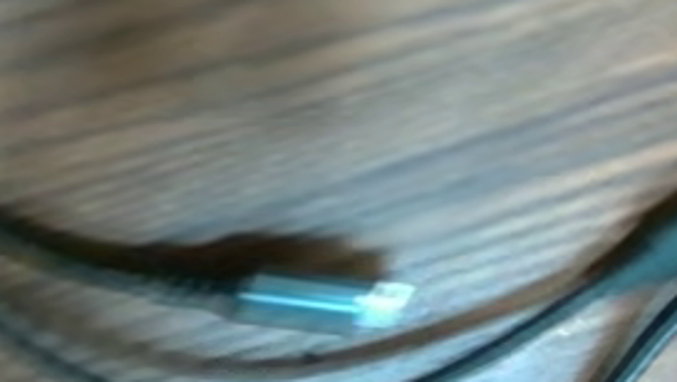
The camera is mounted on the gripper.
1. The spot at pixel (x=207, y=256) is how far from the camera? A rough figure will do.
14 cm
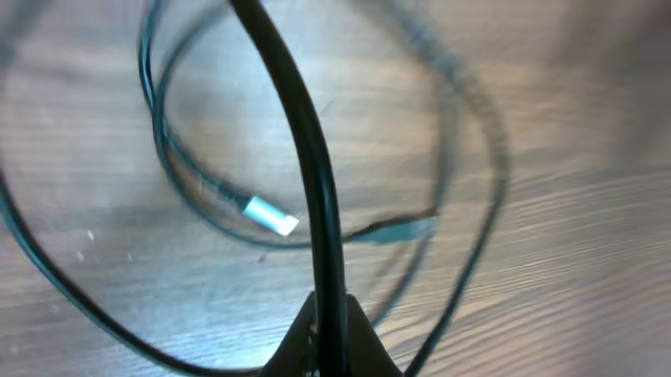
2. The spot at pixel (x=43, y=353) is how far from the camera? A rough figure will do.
16 cm
